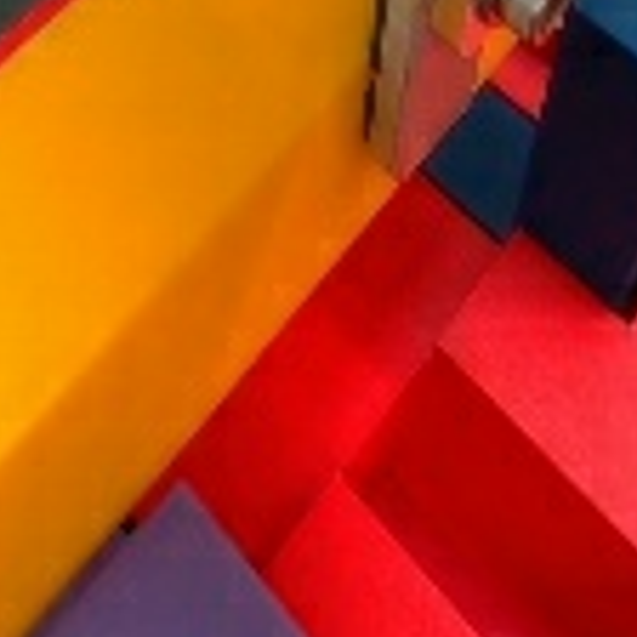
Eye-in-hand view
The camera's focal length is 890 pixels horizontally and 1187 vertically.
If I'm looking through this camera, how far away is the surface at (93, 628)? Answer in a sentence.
The range from the camera to the surface at (93, 628) is 12.7 cm.
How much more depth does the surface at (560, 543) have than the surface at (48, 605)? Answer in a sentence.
Depth-wise, the surface at (560, 543) exceeds the surface at (48, 605) by 8.4 cm.
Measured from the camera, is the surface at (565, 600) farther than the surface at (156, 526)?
Yes.
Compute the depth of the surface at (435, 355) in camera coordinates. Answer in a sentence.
The surface at (435, 355) has a depth from the camera of 21.2 cm.
